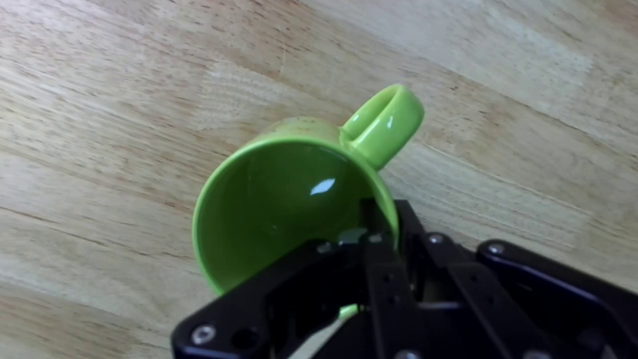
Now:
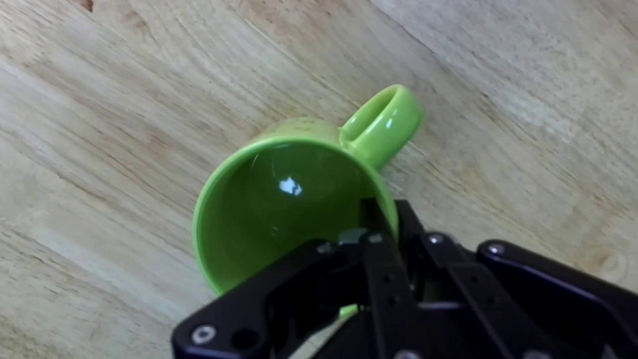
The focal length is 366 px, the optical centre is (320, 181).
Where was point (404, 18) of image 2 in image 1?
[559, 113]
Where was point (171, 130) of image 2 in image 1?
hidden
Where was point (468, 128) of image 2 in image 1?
[624, 185]
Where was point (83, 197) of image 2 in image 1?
hidden
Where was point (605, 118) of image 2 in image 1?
out of view
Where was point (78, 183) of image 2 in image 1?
hidden
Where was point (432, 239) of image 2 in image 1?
on the gripper
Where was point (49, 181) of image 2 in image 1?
hidden
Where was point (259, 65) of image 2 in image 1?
[444, 178]
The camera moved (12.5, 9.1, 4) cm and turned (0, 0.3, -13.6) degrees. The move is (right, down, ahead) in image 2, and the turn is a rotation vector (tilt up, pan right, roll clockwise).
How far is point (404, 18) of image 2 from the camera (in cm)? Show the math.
Match in image 1: (559, 113)
Lens distortion: small
Without the rotation = (559, 113) rotated by (0, -0.3, 13.6) degrees = (566, 171)
Parallax in x = 566 - 404 = 162 px
Pixels from centre = 566 - 320 = 246 px
Depth = (focal length * move right - pixels from centre * move ahead) / parallax = (366 * 12.5 - 246 * 4) / 162 = (4575 - 984) / 162 = 3591 / 162 = 22.2 cm
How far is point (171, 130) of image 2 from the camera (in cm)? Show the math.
Match in image 1: hidden, so can't triangulate
Estimated depth: about 23.6 cm
